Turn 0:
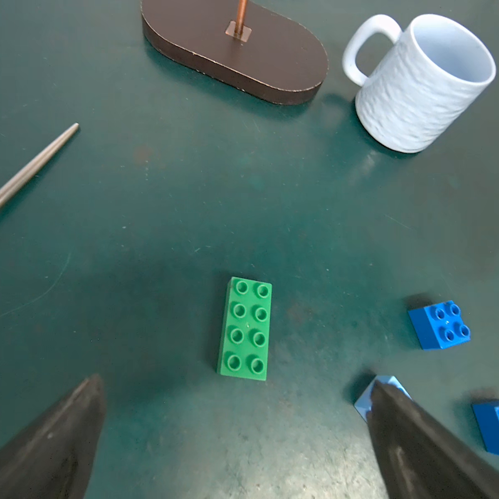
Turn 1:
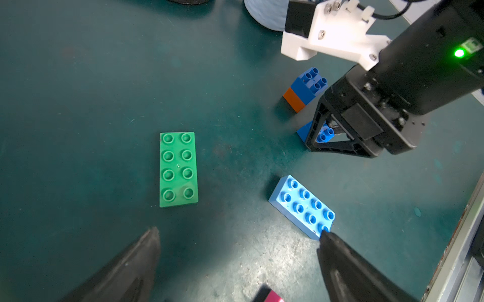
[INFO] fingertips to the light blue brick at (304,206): 10.1 cm.
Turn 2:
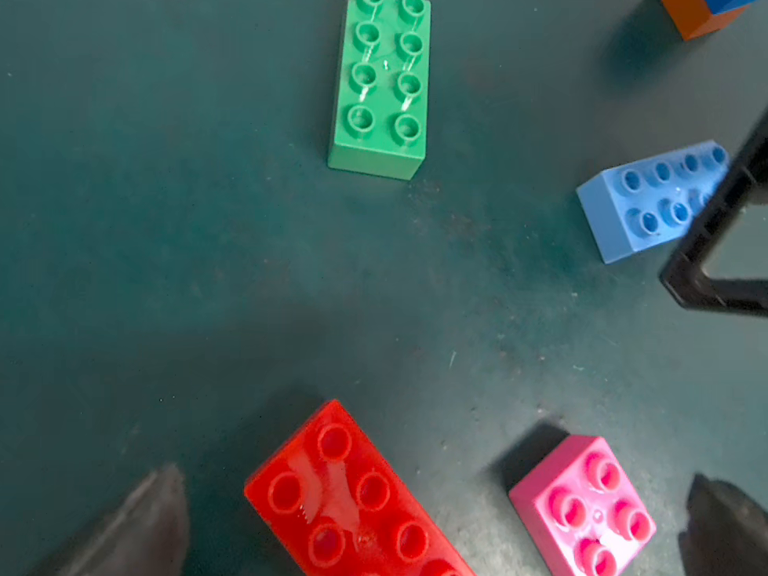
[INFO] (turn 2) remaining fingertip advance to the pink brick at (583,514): 3.8 cm.
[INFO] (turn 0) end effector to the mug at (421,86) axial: 23.1 cm.
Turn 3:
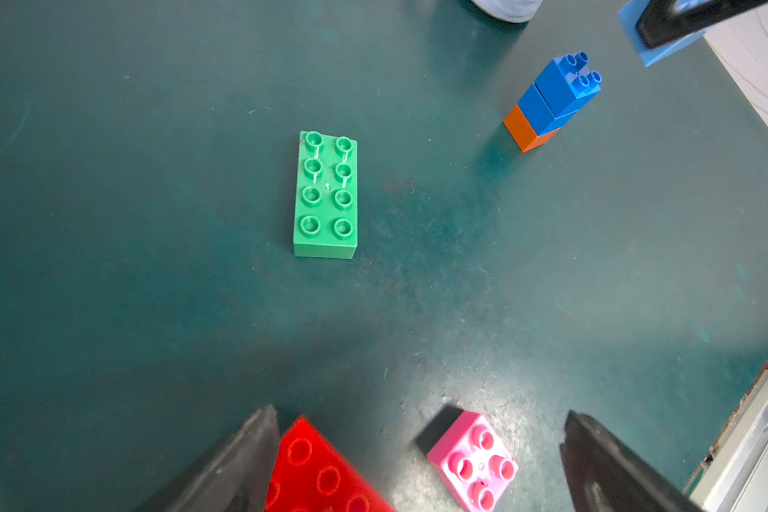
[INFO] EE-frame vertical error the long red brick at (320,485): Down: 3.8 cm.
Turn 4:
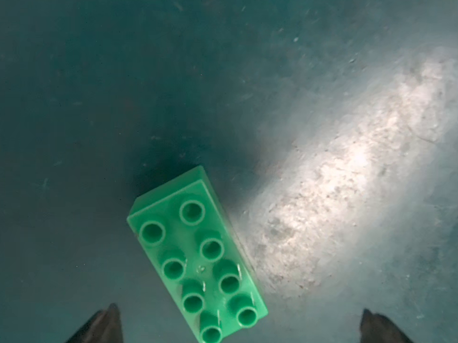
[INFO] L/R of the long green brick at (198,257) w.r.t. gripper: Left.
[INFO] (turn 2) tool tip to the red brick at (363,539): 5.5 cm.
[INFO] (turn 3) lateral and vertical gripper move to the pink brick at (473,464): Right: 2.4 cm, then down: 5.2 cm.
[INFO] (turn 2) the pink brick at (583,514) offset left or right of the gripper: Right: 4.3 cm.
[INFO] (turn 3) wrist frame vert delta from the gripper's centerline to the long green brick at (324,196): Up: 4.5 cm.
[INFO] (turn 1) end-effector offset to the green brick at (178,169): Left: 5.5 cm, then up: 0.3 cm, then forward: 6.5 cm.
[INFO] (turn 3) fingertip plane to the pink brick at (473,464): 2.2 cm.
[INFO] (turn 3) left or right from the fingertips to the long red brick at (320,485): Left.
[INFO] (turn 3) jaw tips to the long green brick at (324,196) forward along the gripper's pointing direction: 9.4 cm.
